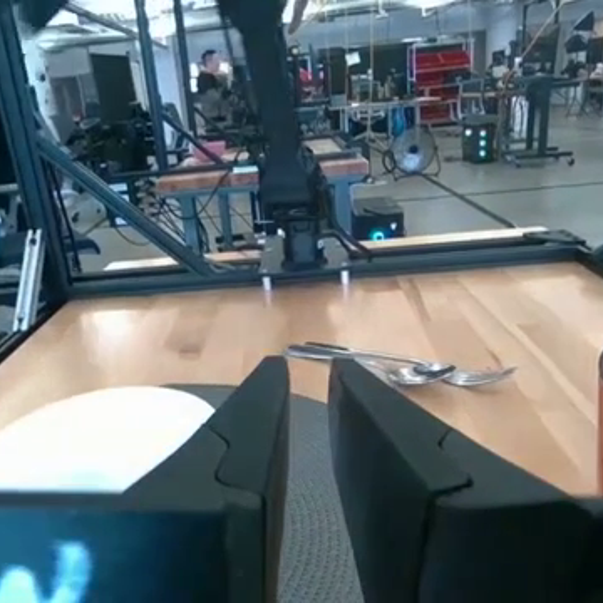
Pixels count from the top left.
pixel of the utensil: x=404, y=364
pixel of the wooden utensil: not visible
